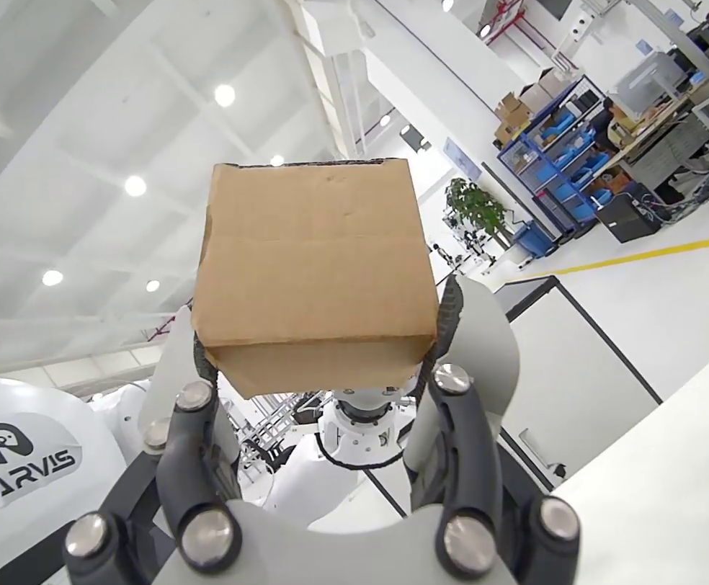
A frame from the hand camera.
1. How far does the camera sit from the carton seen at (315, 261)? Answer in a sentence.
In this image, the depth of the carton seen at (315, 261) is roughly 0.12 metres.
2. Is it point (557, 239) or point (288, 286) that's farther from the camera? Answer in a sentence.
Of the two, point (557, 239) and point (288, 286), the farther is point (557, 239).
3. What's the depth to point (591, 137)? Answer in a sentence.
The range from the camera to point (591, 137) is 4.35 metres.
